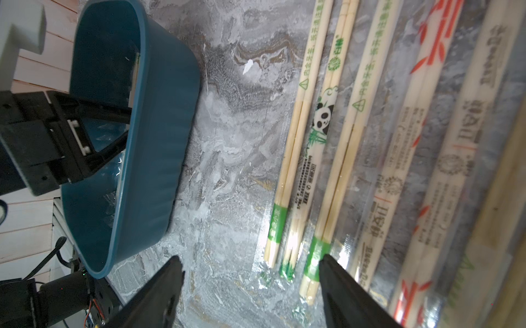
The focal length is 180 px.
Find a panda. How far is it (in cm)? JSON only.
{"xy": [324, 112], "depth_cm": 12.1}
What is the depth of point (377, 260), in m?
0.107
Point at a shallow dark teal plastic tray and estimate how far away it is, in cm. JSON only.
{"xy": [117, 32], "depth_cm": 21.1}
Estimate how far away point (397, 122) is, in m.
0.103
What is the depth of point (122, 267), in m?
0.291
